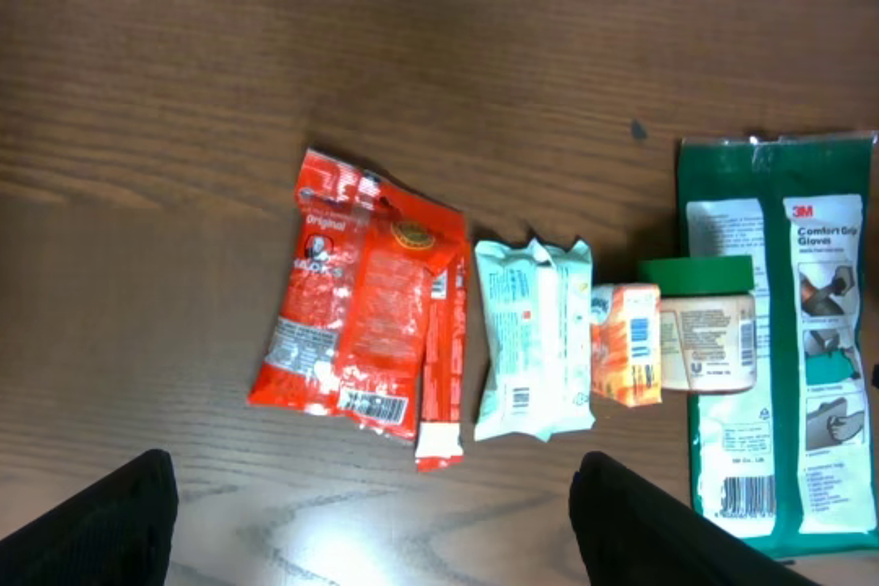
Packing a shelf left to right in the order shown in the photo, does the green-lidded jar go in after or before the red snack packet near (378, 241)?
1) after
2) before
1
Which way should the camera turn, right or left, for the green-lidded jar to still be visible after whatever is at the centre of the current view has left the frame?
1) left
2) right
2
